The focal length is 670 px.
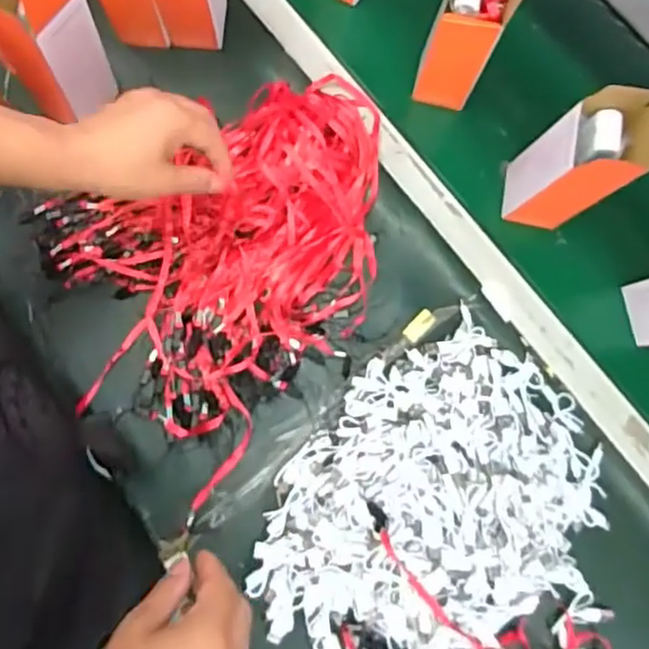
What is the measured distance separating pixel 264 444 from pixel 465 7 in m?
0.448

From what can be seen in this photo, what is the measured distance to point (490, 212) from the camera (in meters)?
0.730

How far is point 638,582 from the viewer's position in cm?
67.9

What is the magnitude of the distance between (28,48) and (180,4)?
167 mm

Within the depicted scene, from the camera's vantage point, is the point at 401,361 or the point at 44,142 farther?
the point at 401,361

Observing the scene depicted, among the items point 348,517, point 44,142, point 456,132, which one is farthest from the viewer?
point 456,132

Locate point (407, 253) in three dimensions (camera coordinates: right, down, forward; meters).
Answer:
(0.086, -0.076, 0.700)

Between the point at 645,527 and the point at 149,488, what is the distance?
0.470m

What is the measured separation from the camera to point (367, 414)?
663 millimetres

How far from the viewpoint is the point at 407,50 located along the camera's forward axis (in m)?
0.733

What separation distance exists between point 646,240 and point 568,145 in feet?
0.517

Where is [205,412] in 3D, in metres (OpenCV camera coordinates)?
(-0.116, 0.081, 0.670)

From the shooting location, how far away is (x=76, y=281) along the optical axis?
678mm

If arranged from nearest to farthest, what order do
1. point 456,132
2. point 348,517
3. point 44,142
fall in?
point 44,142 < point 348,517 < point 456,132

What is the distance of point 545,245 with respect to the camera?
2.385 feet

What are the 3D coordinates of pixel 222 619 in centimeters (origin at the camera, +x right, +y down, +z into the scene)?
(-6.7, 18.7, 46.9)

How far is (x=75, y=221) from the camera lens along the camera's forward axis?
66.7 centimetres

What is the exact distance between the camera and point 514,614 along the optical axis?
0.654 m

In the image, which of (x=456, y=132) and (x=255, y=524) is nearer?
(x=255, y=524)

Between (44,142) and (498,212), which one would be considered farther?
(498,212)

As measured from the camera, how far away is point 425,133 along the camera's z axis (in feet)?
2.395

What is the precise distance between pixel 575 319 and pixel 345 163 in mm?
314

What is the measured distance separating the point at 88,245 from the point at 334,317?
25.8 centimetres
